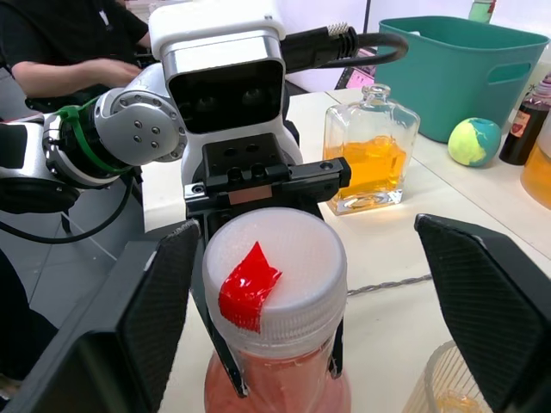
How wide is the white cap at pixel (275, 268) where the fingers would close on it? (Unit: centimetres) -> 3.4 centimetres.
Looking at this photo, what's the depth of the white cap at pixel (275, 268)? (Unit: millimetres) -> 81 millimetres.
